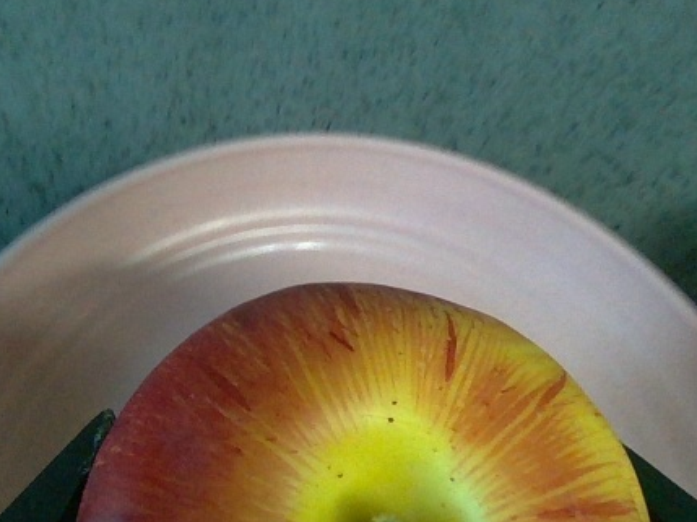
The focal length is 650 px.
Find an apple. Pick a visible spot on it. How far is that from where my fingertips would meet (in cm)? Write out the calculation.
Where the fingertips would meet: pixel (326, 420), depth ≈ 10.2 cm
Apple: pixel (358, 474), depth ≈ 6.8 cm
Forward = object depth - fingertip depth = 6.8 - 10.2 = -3.4 cm
Right of the fingertips ≈ 0.0 cm
Down from the fingertips ≈ -0.1 cm
Distance = sqrt(forward^2 + right^2 + down^2) = sqrt((-3.4)^2 + 0.0^2 + (-0.1)^2) = 3.4 cm
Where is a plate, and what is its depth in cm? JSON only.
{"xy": [59, 330], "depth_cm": 15.6}
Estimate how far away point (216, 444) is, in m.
0.068
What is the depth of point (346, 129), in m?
0.215
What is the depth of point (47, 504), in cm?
7.5
